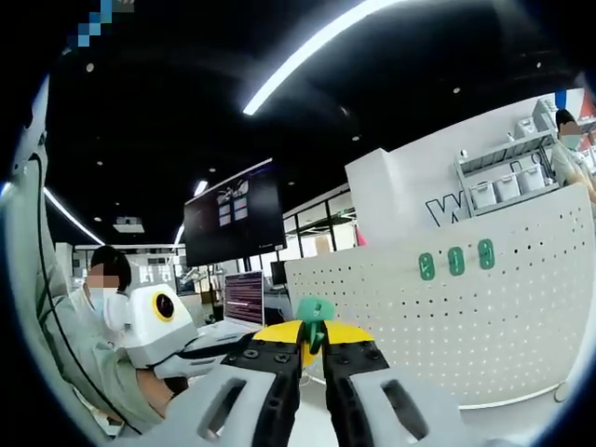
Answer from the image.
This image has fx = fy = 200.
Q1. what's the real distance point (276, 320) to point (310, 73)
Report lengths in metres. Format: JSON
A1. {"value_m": 3.058}

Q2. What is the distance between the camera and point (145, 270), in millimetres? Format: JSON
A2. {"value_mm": 4124}

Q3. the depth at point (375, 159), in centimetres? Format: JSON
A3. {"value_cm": 274.7}

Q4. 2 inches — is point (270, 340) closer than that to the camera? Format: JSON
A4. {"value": false}

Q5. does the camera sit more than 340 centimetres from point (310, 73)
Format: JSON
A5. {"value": false}

